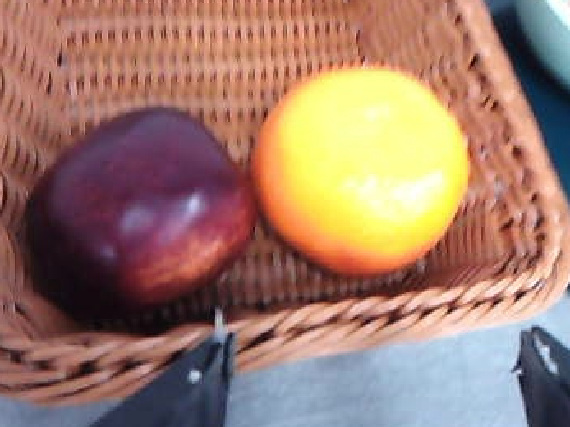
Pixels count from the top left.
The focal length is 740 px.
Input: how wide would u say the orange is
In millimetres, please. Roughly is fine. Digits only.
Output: 73
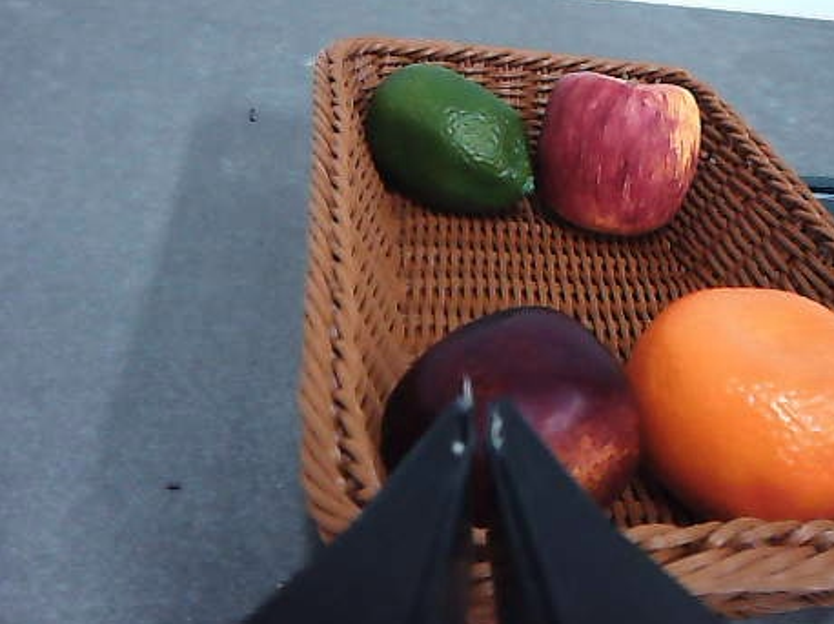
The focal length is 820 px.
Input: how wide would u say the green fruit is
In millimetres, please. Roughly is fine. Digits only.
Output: 57
